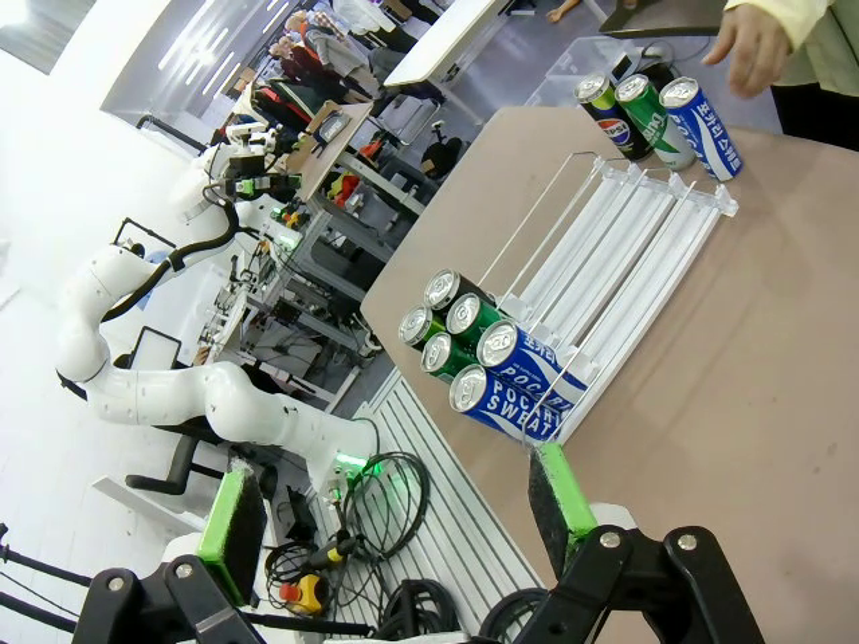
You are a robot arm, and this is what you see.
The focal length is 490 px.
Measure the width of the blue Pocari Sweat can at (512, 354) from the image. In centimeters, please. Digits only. 5.2
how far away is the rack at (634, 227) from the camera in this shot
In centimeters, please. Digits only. 58.9
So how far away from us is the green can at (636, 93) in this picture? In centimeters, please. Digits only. 49.3
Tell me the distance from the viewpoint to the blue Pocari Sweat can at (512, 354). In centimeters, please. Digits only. 46.8
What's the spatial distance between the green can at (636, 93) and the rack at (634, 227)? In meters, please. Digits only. 0.176
